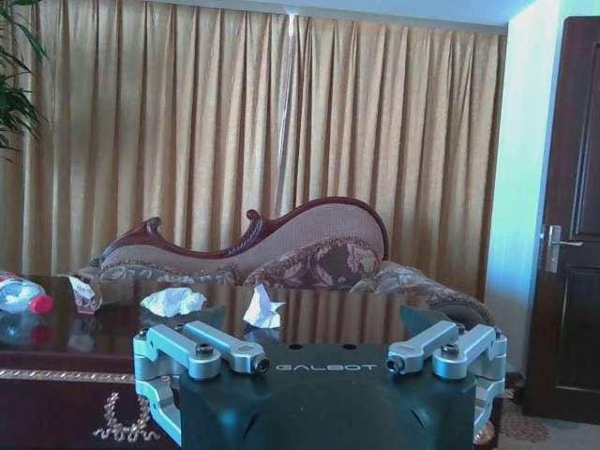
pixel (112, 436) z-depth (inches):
21.3
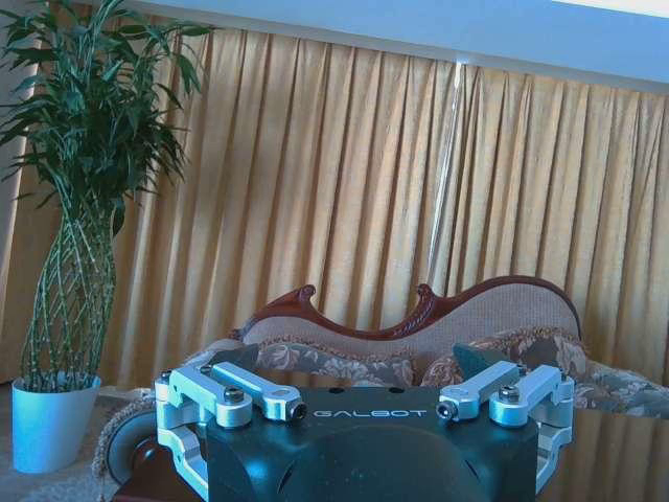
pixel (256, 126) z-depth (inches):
98.6
